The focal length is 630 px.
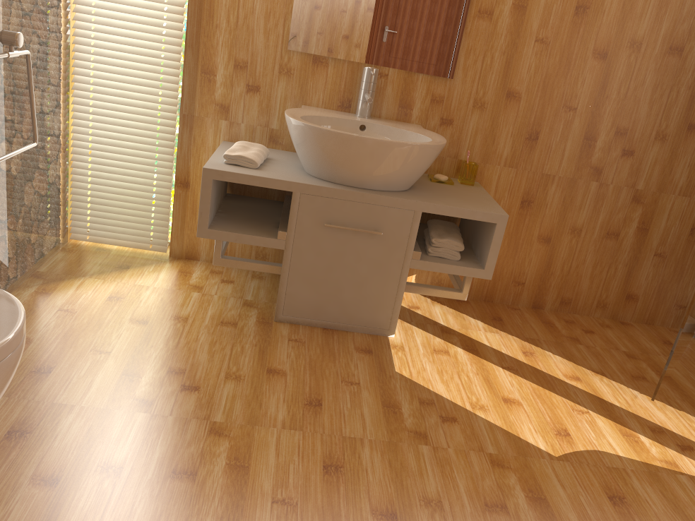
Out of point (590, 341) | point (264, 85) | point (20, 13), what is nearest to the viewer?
point (20, 13)

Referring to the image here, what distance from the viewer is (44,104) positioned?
2368 mm

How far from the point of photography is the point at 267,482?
5.35 feet

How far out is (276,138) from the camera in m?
2.69

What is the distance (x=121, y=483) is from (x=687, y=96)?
265 cm

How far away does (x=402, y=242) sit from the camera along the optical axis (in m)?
2.36

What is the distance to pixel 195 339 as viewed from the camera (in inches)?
88.1

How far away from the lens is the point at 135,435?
5.62 ft

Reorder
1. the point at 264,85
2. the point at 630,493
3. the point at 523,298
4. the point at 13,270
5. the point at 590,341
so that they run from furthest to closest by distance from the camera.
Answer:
the point at 523,298
the point at 590,341
the point at 264,85
the point at 13,270
the point at 630,493

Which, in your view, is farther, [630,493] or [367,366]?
[367,366]

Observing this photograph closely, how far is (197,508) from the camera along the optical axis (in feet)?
4.95

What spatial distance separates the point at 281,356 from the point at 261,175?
2.15 feet

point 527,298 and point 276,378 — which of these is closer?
point 276,378

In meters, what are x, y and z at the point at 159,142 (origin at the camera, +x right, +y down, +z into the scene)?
(-0.80, -0.51, 2.69)

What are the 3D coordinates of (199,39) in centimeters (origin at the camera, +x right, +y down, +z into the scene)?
(-60, -89, 254)

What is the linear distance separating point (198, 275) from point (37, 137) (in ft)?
2.95

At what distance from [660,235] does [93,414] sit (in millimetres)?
2531

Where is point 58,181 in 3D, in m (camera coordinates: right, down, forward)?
(-1.20, -0.33, 2.62)

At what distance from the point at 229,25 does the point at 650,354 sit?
2.29 m

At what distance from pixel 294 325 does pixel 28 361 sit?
935 millimetres

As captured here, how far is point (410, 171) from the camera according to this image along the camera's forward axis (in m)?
2.32

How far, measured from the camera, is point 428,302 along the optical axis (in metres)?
2.89

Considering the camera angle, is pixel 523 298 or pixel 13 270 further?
pixel 523 298
